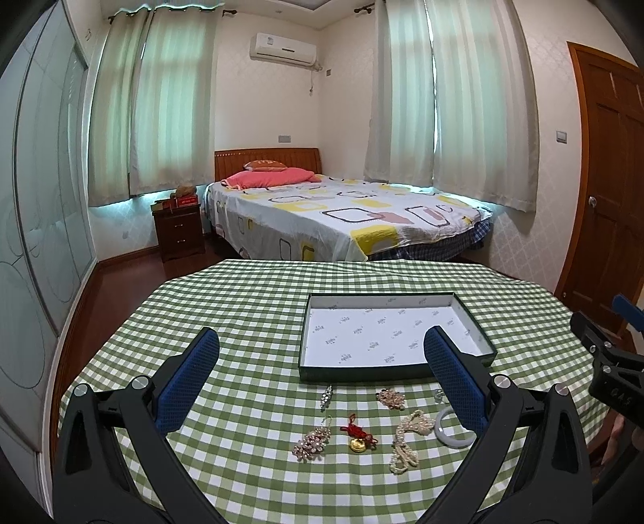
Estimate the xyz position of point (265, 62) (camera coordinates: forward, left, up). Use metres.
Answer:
(2.156, 0.668, 2.300)

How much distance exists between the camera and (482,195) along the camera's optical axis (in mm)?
1494

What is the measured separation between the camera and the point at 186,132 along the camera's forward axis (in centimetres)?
191.8

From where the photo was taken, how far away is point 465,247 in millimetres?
1389

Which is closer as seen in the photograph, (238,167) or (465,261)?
(465,261)

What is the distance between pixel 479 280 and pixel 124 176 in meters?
2.59

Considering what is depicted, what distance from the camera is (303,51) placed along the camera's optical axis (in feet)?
7.34

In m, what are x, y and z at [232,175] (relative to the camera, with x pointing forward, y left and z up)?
(2.376, 0.941, 0.888)

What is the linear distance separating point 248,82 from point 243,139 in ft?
2.32

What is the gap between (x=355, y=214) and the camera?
1.03 meters

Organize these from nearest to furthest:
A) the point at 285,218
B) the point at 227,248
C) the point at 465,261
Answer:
the point at 285,218, the point at 465,261, the point at 227,248

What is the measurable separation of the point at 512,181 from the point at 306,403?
1.82 meters

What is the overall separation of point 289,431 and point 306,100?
10.794 feet

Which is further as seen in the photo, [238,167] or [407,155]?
[238,167]

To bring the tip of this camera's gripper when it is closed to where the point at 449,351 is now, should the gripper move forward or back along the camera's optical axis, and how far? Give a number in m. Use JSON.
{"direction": "back", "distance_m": 0.044}

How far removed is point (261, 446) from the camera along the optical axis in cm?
23.1

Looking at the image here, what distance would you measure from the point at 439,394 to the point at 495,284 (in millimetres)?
470

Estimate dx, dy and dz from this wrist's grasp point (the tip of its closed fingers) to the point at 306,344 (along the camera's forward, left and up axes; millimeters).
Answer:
(280, 27, -111)

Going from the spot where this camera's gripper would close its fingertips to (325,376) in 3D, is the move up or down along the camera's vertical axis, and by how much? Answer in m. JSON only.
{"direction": "down", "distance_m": 0.130}

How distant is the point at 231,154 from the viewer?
2315 mm

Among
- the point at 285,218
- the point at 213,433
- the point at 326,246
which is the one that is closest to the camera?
the point at 213,433

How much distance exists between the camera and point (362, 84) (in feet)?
7.15

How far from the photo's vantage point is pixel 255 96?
2283 mm

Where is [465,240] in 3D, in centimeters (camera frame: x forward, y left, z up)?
(134.6, -88.0, 12.1)

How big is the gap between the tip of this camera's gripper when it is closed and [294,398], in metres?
0.24

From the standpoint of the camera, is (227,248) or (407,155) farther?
(227,248)

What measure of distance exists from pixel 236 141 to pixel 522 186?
2.68m
